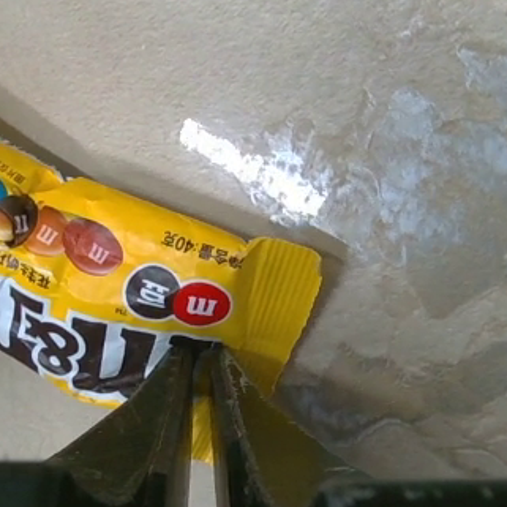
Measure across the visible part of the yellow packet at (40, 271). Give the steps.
True size ≈ 4.7 cm
Edges: (4, 352), (83, 179)
Size in pixels = √((83 - 4)² + (352 - 179)²) = 190 px
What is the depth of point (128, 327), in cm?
14.0
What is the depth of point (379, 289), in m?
0.13
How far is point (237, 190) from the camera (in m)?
0.14
